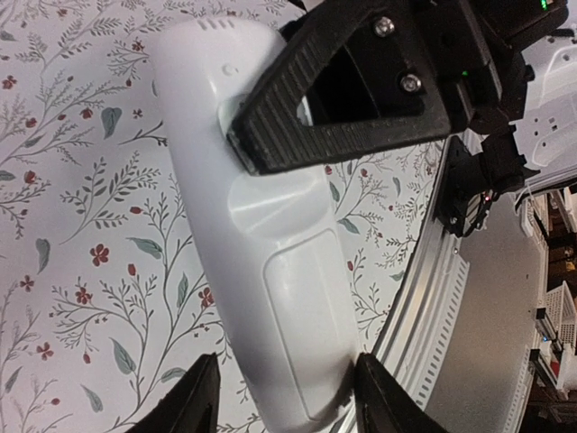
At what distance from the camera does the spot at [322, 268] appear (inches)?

Roughly 3.2 in.

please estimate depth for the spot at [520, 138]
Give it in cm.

Depth: 31.9 cm.

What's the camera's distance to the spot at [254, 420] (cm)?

I'd say 23.2 cm.

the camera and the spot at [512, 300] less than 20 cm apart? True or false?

false

